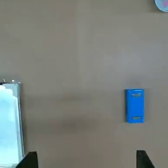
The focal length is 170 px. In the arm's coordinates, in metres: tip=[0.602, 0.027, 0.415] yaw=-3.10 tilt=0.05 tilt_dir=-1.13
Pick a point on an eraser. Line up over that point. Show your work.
Eraser: pixel (134, 105)
Where the gripper would land: (97, 100)
Gap right in the image ~ 0.115 m
Gap up in the image ~ -0.015 m
Image right, in the arm's axes = (cos(yaw), sin(yaw)) = (cos(-3.10), sin(-3.10)) = (-0.999, -0.042)
Image up, in the arm's axes = (-sin(yaw), cos(yaw)) = (0.042, -0.999)
Move = gap right * image right + gap up * image up = 0.115 * (-0.999, -0.042) + (-0.015) * (0.042, -0.999) = (-0.116, 0.010) m
Target = tip + move = (0.602, 0.027) + (-0.116, 0.010) = (0.486, 0.037) m
Distance to move = sqrt((-0.116)**2 + 0.010**2) = 0.116 m
Lined up before the move (within 0.02 m)? 0.116 >= 0.02, so no
